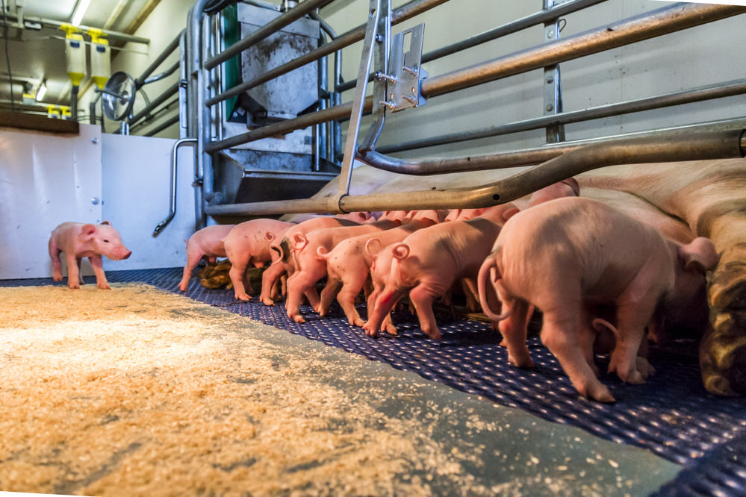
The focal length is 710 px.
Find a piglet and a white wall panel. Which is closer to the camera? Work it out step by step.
Piglet: at (585, 283), depth ≈ 116.6 cm
White wall panel: at (147, 200), depth ≈ 269.3 cm
Compare the depths: 116.6 < 269.3
Answer: piglet
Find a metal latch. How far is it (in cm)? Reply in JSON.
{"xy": [405, 70], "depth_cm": 166.5}
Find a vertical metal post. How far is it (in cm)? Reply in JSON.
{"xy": [204, 111], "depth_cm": 266.8}
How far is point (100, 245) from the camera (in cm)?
205.2
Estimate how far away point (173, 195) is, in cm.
271.0
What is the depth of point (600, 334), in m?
1.25
